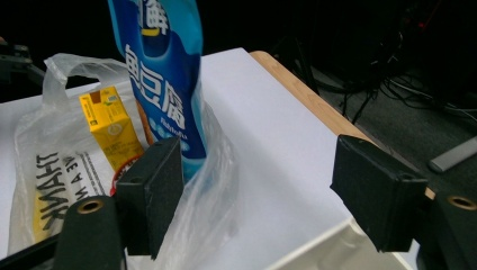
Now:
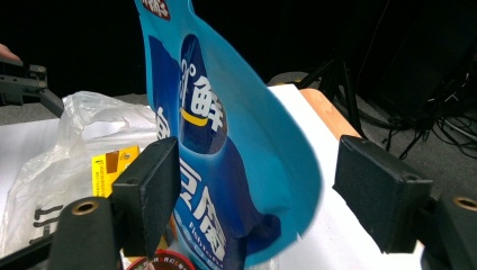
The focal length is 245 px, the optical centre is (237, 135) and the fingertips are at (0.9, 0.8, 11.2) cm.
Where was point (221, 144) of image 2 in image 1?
[169, 40]
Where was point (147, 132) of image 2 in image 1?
[121, 82]
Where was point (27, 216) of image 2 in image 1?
[30, 158]
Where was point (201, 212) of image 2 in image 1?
[167, 103]
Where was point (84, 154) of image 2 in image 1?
[69, 110]
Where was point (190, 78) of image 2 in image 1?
[144, 2]
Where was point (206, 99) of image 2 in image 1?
[155, 14]
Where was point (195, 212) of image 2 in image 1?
[163, 107]
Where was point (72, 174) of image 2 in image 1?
[61, 128]
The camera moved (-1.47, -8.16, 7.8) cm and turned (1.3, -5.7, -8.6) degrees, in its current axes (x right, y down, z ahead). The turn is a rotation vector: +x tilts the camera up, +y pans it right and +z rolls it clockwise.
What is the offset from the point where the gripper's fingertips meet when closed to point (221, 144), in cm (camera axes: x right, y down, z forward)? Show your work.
In image 1: (169, 40)
Lens distortion: small
Corrected for the turn = (169, 40) rotated by (-1.3, 5.7, 8.6) degrees = (209, 41)
Parallax in y = 41 - 144 = -103 px
Pixels from centre = 41 - 135 = -94 px
Depth = (focal length · move down - pixels from centre · move ahead) / parallax = (245 · (-8.16) - (-94) · 7.8) / (-103) = (-1999.2 - (-733.2)) / (-103) = -1266 / (-103) = 12.3 cm
Right of the camera = (x - centre x) · depth / focal length = (221 - 237) · 12.3 / 245 = -0.8 cm
Down from the camera = (y - centre y) · depth / focal length = (144 - 135) · 12.3 / 245 = 0.5 cm
Offset = (right, down, depth) - fingertips = (-0.8, 0.5, 12.3) - (0.9, 0.8, 11.2) = (-1.7, -0.3, 1.1) cm
Between the fingers? maybe
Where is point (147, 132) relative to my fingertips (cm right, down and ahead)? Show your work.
In image 1: (121, 82)
Lens distortion: small
Corrected for the turn = (121, 82) rotated by (-1.3, 5.7, 8.6) degrees = (158, 75)
Parallax in y = 75 - 132 = -57 px
Pixels from centre = 75 - 135 = -60 px
Depth = (focal length · move down - pixels from centre · move ahead) / parallax = (245 · (-8.16) - (-60) · 7.8) / (-57) = (-1999.2 - (-468)) / (-57) = -1531.2 / (-57) = 26.9 cm
Right of the camera = (x - centre x) · depth / focal length = (147 - 237) · 26.9 / 245 = -9.9 cm
Down from the camera = (y - centre y) · depth / focal length = (132 - 135) · 26.9 / 245 = -0.3 cm
Offset = (right, down, depth) - fingertips = (-9.9, -0.3, 26.9) - (0.9, 0.8, 11.2) = (-10.8, -1.1, 15.7) cm
Between the fingers? no
